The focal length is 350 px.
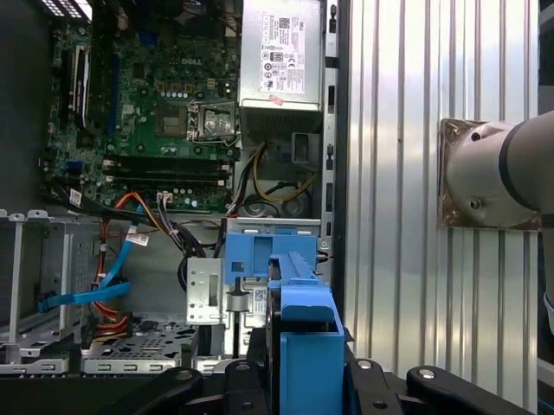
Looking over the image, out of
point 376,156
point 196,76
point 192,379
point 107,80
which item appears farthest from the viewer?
point 376,156

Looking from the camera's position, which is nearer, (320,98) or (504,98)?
(320,98)

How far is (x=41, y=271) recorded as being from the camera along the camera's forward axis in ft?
1.469

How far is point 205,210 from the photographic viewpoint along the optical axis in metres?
0.459

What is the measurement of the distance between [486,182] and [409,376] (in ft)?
1.326

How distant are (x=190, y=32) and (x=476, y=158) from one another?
40.0 centimetres

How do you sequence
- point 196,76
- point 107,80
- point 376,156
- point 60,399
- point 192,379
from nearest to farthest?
1. point 192,379
2. point 60,399
3. point 107,80
4. point 196,76
5. point 376,156

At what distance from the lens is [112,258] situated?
403 millimetres

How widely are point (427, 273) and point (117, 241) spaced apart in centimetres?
42.3

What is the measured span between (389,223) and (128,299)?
1.240 feet

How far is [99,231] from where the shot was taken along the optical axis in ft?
1.274

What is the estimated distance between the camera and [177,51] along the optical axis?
1.515ft

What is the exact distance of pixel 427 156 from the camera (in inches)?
19.90

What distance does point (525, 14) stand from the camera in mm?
528

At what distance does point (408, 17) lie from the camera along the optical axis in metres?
0.512

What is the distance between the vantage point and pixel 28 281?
0.418 m

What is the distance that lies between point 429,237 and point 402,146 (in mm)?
139

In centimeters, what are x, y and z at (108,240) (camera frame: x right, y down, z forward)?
(-19.3, 3.4, 39.7)

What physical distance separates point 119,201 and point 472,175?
1.477 ft

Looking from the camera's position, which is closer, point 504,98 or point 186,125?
point 186,125

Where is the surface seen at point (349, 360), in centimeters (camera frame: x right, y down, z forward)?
(2.6, 5.2, 11.9)

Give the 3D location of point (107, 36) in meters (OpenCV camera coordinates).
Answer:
(-0.209, -0.218, 0.424)

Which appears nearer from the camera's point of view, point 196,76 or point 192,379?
point 192,379
